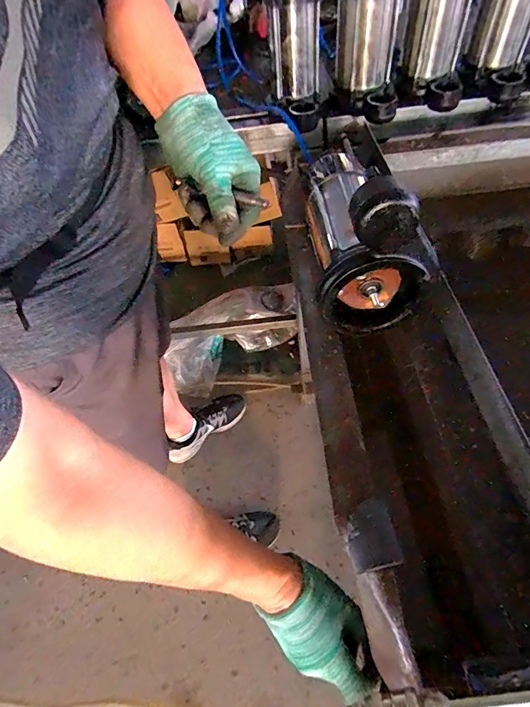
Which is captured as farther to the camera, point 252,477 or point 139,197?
point 252,477

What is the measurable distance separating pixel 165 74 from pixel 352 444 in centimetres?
39.5

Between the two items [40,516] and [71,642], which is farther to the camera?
[71,642]

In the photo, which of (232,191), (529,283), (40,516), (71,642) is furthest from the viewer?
(71,642)

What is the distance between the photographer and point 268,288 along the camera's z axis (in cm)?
148.4

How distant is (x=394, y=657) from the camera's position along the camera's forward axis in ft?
0.936

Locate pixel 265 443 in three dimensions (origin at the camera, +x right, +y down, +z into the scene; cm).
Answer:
(0.1, 27.7, 120.2)

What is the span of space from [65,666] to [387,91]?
140.1cm

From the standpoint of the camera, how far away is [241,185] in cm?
40.0

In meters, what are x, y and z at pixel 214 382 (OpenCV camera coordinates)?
(-0.175, 0.101, 1.353)

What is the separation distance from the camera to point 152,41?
365mm

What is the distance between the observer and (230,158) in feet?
1.263

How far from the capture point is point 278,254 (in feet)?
5.303

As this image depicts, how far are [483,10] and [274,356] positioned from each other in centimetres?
99.8

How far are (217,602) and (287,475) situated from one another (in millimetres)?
366

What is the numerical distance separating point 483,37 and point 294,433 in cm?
101.4

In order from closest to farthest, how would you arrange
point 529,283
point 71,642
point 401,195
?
point 401,195
point 529,283
point 71,642

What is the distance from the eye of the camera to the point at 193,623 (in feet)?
3.079

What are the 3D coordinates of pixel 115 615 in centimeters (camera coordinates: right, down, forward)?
(-36.2, 63.4, 94.6)

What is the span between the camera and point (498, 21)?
2.201ft

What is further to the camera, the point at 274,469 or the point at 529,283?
the point at 274,469

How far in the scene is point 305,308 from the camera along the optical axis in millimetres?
490

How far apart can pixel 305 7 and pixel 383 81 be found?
7.27 inches
